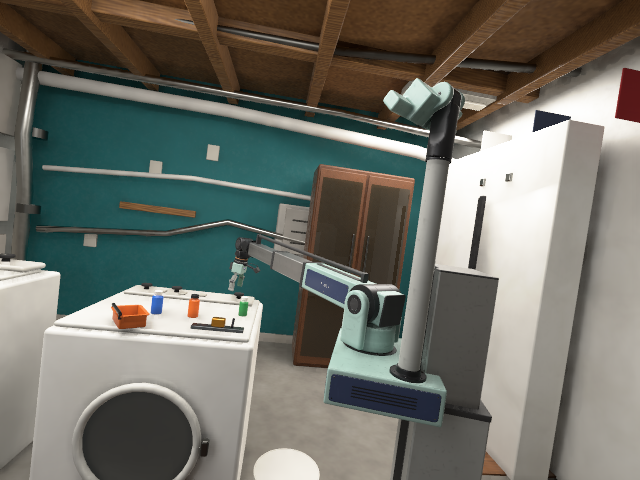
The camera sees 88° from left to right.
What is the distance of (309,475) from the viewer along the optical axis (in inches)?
56.12

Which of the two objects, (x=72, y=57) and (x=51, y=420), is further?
(x=72, y=57)

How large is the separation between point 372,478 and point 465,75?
274.0 centimetres

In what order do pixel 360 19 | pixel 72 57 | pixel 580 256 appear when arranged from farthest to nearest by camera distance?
pixel 72 57, pixel 360 19, pixel 580 256

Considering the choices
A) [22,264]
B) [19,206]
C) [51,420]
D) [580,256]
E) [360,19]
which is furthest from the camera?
[19,206]

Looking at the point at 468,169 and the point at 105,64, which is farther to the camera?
the point at 105,64

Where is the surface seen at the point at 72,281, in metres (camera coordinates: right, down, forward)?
(-2.536, 0.425, 3.423)

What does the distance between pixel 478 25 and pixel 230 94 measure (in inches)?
86.73

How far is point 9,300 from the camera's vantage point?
4.861 ft

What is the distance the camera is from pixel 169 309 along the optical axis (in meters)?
1.49

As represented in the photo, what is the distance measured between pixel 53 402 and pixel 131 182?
107.56 inches

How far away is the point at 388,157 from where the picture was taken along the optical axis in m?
3.74

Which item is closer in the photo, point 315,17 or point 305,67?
point 315,17

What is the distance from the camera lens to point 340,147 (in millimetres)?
3668

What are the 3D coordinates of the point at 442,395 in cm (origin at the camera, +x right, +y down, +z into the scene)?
(28.2, 35.8, 76.9)

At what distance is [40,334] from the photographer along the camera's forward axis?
171.3 cm

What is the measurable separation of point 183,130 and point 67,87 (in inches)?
40.41

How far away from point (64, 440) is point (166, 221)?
8.456ft

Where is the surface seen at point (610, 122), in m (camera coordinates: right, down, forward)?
(1.711, -0.692, 1.967)

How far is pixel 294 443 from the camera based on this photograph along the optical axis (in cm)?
203.2

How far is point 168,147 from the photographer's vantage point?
346.1 centimetres

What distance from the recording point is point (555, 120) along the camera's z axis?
2.24 m

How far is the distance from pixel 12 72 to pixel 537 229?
14.321 ft
